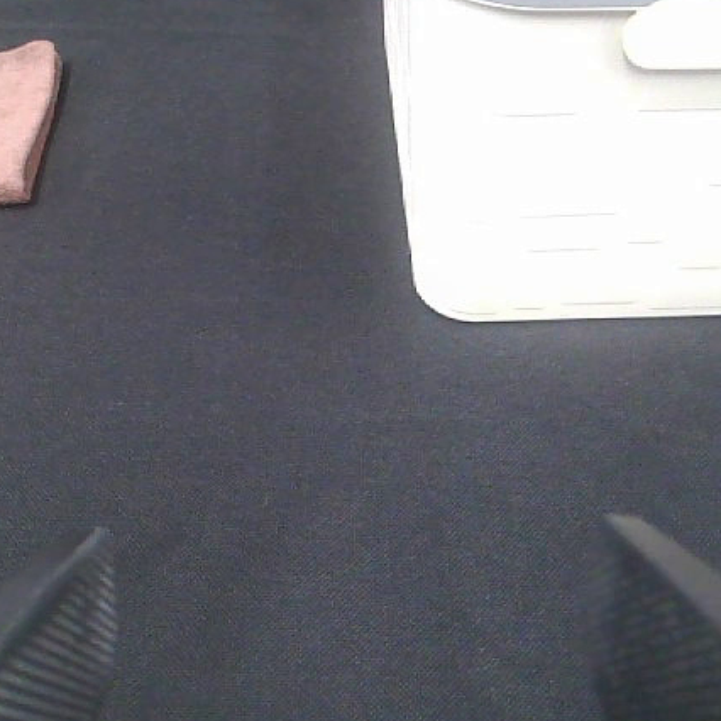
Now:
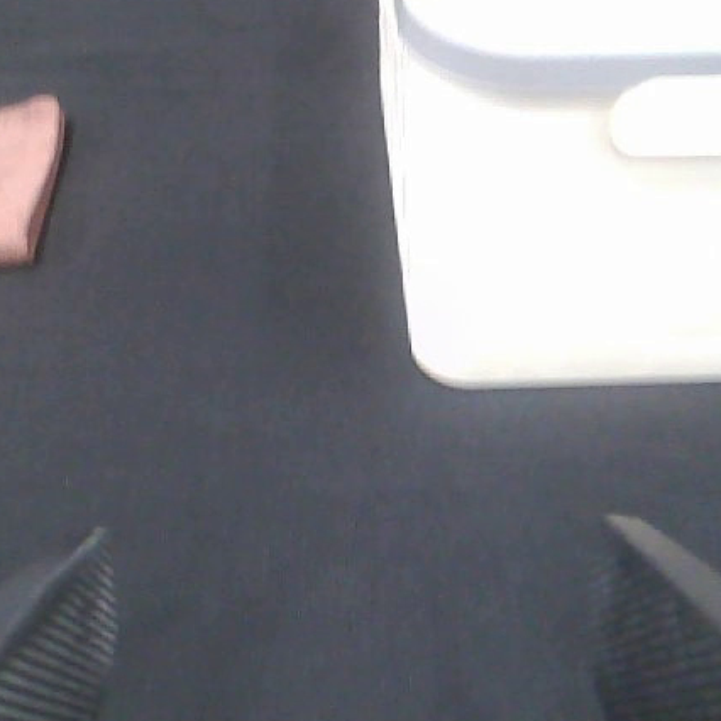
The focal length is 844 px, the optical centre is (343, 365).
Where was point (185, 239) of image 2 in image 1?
[184, 178]
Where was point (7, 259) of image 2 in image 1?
[3, 198]
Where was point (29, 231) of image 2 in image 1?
[26, 170]
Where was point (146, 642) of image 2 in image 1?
[146, 569]
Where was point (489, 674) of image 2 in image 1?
[493, 599]
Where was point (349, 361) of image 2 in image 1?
[351, 297]
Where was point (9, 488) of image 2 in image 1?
[7, 420]
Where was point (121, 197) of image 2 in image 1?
[118, 137]
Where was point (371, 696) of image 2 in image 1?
[373, 621]
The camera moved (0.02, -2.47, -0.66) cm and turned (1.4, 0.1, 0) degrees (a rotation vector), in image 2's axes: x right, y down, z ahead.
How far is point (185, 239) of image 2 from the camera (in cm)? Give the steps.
Same point in image 1: (184, 178)
Lens distortion: small
With the camera's turn undone = (184, 178) rotated by (-1.4, -0.1, 0) degrees = (183, 199)
Parallax in y = 199 - 239 = -40 px
Pixels from centre = 199 - 365 = -166 px
Depth = (focal length * move down - pixels from centre * move ahead) / parallax = (844 * (-2.47) - (-166) * (-0.66)) / (-40) = (-2084.68 - 109.56) / (-40) = -2194.24 / (-40) = 54.9 cm
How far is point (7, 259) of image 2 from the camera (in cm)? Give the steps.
Same point in image 1: (3, 198)
Lens distortion: small
With the camera's turn undone = (3, 198) rotated by (-1.4, -0.1, 0) degrees = (3, 219)
Parallax in y = 219 - 259 = -40 px
Pixels from centre = 219 - 365 = -146 px
Depth = (focal length * move down - pixels from centre * move ahead) / parallax = (844 * (-2.47) - (-146) * (-0.66)) / (-40) = (-2084.68 - 96.36) / (-40) = -2181.04 / (-40) = 54.5 cm
